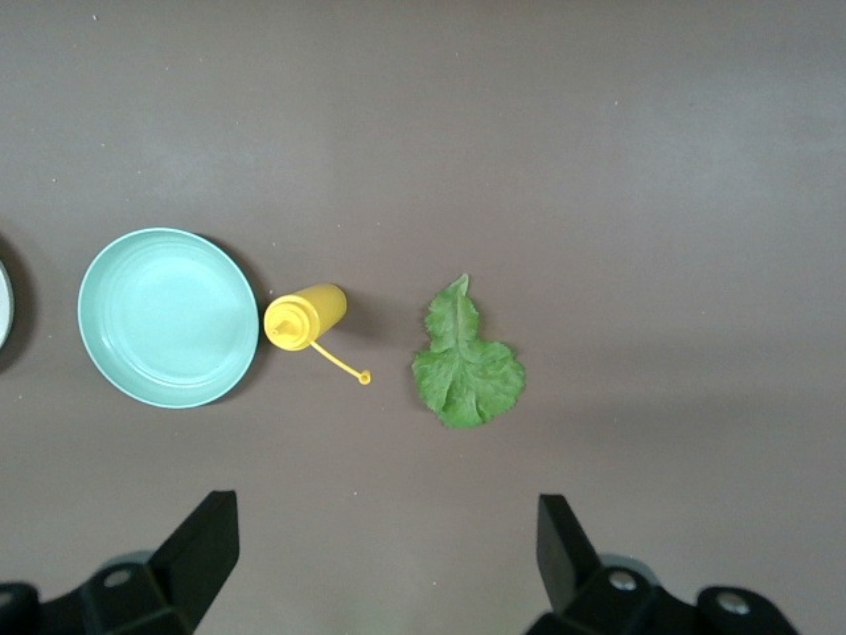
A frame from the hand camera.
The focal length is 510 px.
Which way and how far, on each of its three axes, should the hand travel to reach the yellow bottle at (x=306, y=319) in m? Roughly is fine. Reply in plain English.
Answer:
For the jaws to reach the yellow bottle at (x=306, y=319), they need to travel 0.09 m to the left, 0.03 m up and 0.26 m forward.
